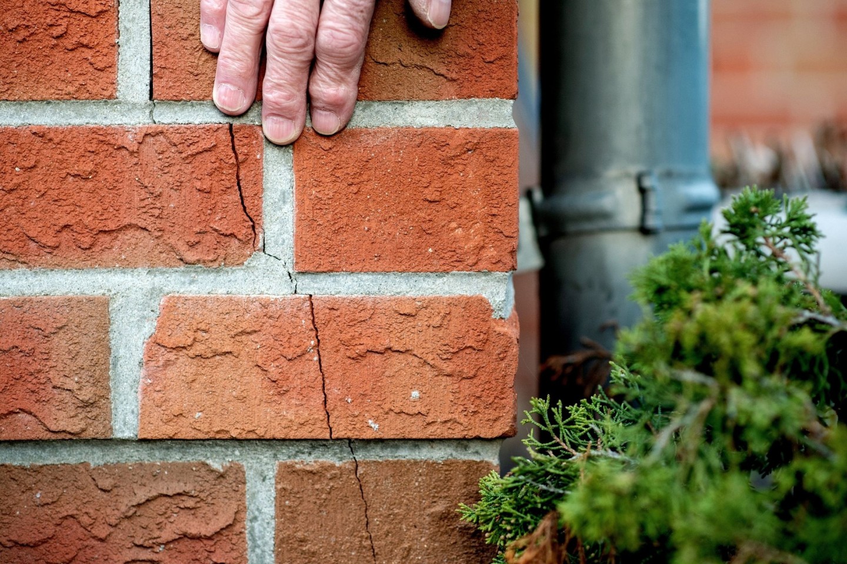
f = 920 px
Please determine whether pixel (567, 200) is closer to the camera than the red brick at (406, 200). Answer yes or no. no
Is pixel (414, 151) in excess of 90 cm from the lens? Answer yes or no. no
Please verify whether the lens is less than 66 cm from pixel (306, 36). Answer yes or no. yes
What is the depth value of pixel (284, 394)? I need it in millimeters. That's 426 mm.
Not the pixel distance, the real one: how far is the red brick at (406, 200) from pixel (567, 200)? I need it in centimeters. Roughly 16.2 cm.
